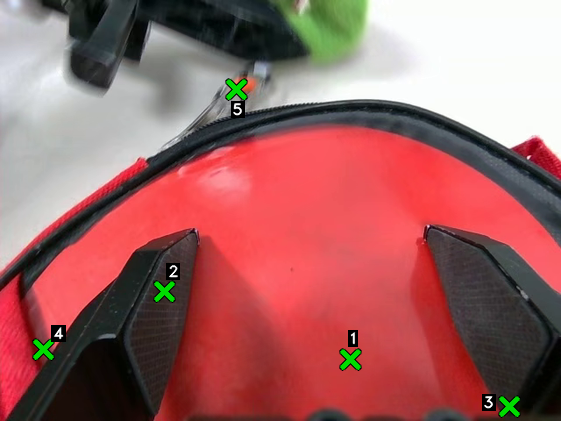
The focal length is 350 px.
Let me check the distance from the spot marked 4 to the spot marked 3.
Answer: 10.5 centimeters
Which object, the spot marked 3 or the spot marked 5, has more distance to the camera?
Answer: The spot marked 5
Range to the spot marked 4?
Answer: 8.5 centimeters
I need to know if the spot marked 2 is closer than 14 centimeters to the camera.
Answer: Yes
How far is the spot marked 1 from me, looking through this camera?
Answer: 8.7 centimeters
